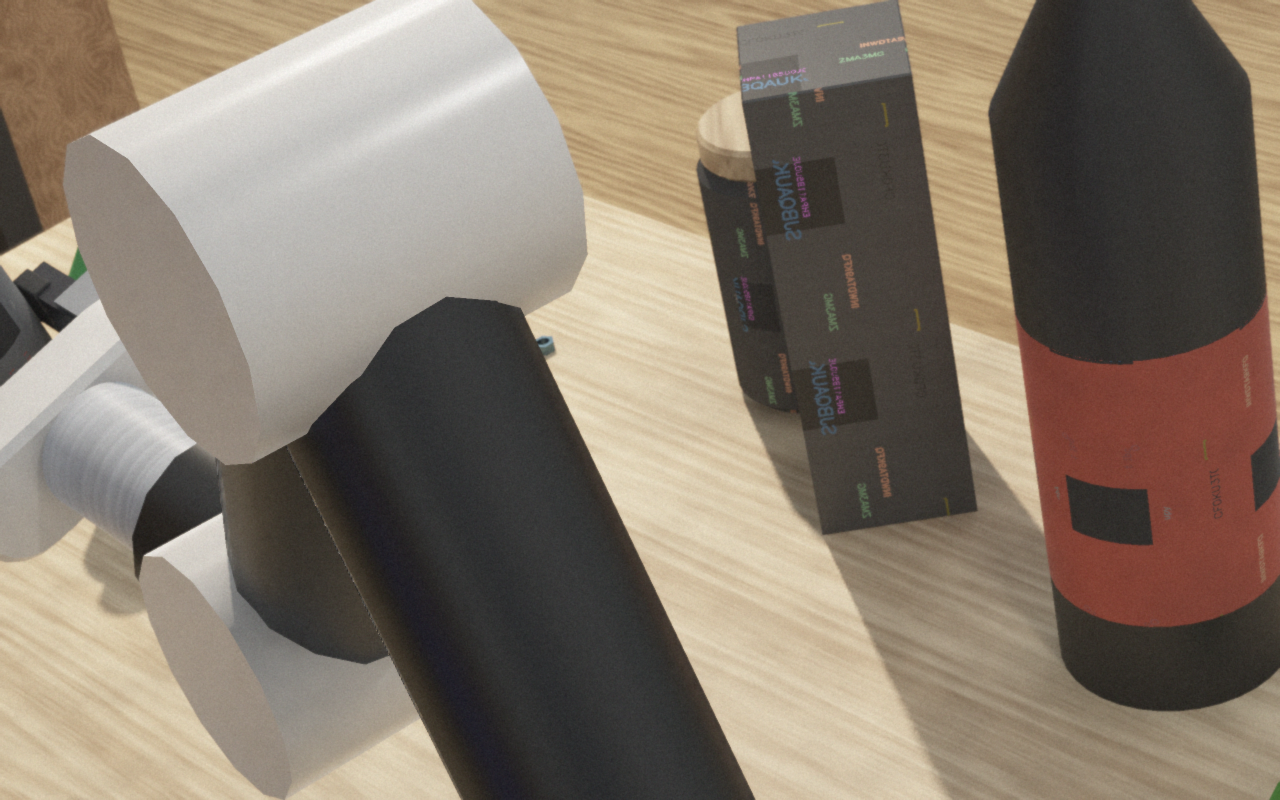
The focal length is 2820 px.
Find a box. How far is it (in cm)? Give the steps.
Position in the image: (856, 264)
Endpoints: (814, 13), (899, 522)
Span in pixels = √((899 − 814)² + (522 − 13)²) = 516 px
Physical span ≈ 21.4 cm
Distance from the camera = focal length × physical span / span in pixels = 2820 × 21.4 / 516 = 117.0 cm
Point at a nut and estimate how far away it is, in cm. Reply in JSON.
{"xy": [546, 344], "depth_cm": 133.3}
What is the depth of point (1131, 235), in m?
0.93
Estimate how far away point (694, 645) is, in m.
1.13
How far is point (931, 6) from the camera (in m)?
3.20
